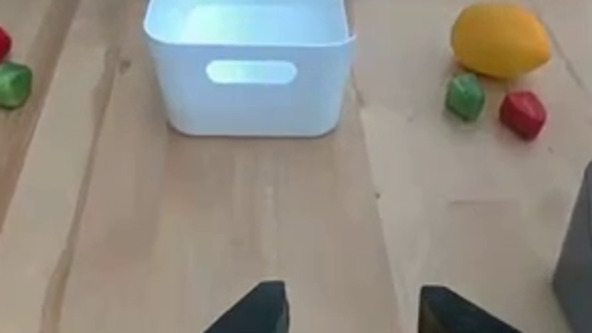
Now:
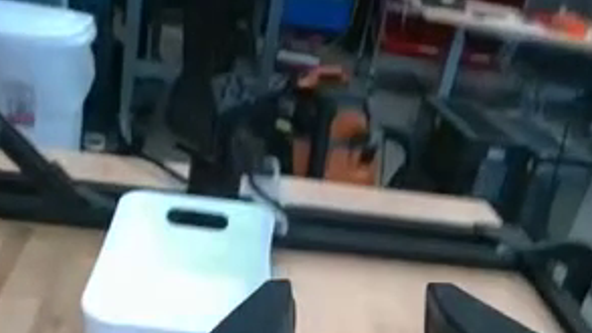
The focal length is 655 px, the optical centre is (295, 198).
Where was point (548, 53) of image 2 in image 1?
out of view
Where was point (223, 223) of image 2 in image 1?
out of view
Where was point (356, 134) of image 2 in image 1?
out of view
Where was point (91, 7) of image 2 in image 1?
out of view
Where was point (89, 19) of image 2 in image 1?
out of view
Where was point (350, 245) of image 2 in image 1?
out of view
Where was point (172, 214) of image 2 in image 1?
out of view
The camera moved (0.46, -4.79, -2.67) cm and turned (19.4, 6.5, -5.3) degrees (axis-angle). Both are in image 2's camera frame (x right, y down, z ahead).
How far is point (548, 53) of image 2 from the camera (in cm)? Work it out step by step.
Match in image 1: out of view, so can't triangulate
Depth by eye ≈ 405.6 cm
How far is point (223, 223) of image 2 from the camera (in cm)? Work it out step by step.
Match in image 1: out of view, so can't triangulate
Depth by eye ≈ 61.4 cm
